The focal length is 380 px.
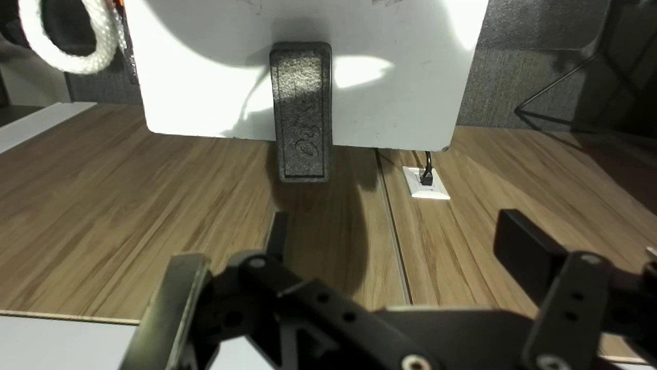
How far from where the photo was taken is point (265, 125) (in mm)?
362

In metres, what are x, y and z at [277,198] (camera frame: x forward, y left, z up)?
(0.805, 0.108, -0.028)

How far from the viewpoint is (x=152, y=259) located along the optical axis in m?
0.629

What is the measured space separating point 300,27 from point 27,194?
2.571 feet

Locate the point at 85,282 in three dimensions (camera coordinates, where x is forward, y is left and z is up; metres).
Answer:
(0.573, 0.368, -0.148)

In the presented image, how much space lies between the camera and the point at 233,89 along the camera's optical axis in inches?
13.73

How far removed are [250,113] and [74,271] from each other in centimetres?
45.2

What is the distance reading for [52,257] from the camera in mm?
622

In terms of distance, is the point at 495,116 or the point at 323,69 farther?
the point at 495,116

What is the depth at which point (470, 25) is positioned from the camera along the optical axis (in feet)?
1.009

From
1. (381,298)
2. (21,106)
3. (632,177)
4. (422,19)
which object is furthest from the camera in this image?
(21,106)

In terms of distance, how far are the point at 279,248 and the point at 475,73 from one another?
115.7cm

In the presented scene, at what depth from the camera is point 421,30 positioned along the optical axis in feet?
1.022

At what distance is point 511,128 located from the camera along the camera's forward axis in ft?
3.921

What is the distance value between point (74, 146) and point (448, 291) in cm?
99.6

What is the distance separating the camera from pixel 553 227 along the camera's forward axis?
2.379ft

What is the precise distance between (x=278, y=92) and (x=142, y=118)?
105.3 cm

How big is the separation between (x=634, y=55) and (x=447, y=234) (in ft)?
2.904

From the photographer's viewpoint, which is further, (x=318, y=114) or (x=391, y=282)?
(x=391, y=282)

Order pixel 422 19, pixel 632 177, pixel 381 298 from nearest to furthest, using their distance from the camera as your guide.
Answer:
pixel 422 19 → pixel 381 298 → pixel 632 177

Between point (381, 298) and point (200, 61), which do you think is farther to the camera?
point (381, 298)

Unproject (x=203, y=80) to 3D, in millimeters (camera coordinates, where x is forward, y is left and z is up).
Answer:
(348, 116, 97)

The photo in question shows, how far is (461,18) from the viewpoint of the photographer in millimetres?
306
